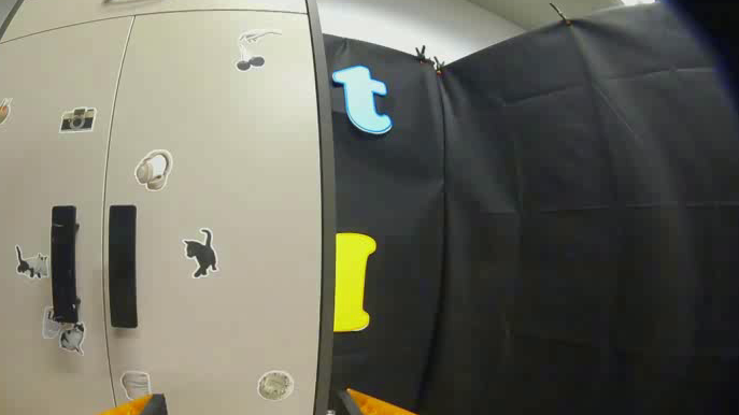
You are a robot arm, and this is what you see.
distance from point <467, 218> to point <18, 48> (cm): 120.2
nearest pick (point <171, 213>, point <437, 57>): point <171, 213>
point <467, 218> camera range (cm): 109.3
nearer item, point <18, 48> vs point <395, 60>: point <18, 48>
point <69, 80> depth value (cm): 29.2
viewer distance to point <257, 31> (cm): 39.9
